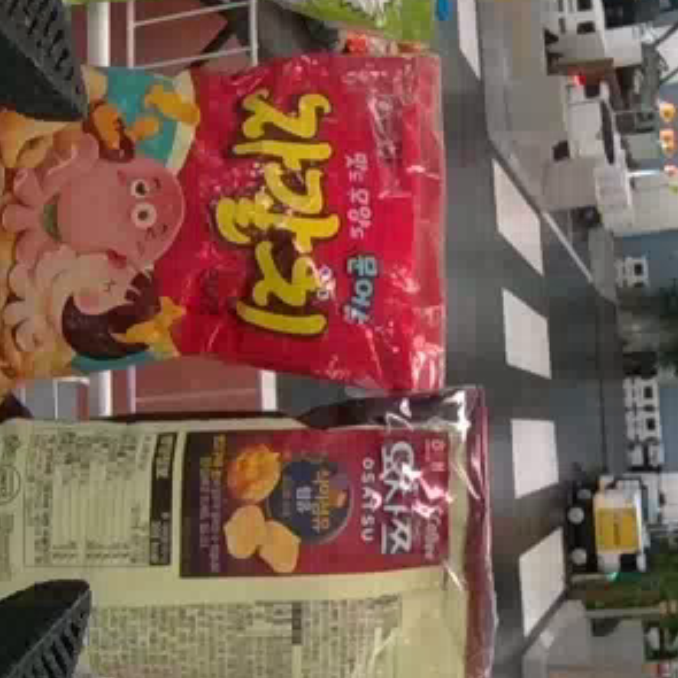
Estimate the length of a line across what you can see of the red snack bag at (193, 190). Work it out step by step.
True size: about 13.2 cm
Edge pixels: (189, 72), (199, 352)
Size in pixels = sqrt((199 - 189)^2 + (352 - 72)^2) = 280 px
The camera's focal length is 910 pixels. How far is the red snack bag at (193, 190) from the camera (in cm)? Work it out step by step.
Distance from the camera = focal length * true size / size in pixels = 910 * 13.2 / 280 = 42.9 cm
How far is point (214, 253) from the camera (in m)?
0.390
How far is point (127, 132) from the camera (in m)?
0.394
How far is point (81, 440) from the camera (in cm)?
38.5
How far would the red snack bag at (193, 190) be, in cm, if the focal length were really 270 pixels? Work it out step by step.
Distance from the camera = focal length * true size / size in pixels = 270 * 13.2 / 280 = 12.7 cm
